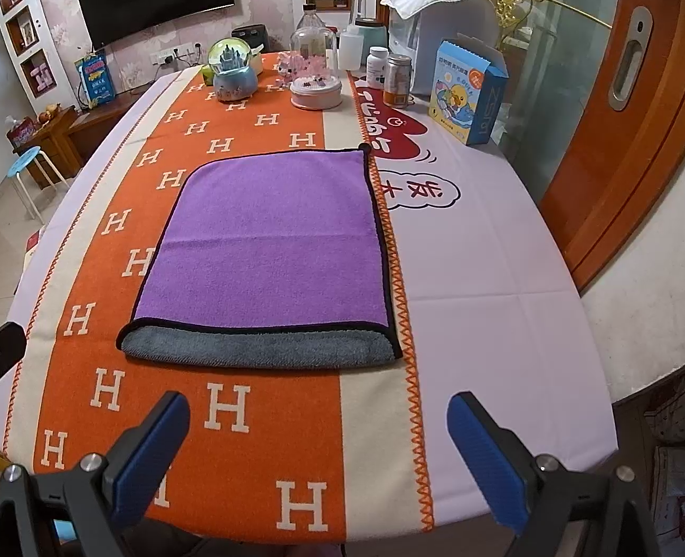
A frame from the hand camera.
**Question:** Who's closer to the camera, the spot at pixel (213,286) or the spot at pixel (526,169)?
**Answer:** the spot at pixel (213,286)

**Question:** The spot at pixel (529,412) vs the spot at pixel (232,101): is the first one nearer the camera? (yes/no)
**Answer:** yes

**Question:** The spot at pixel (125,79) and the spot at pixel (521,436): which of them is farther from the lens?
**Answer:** the spot at pixel (125,79)

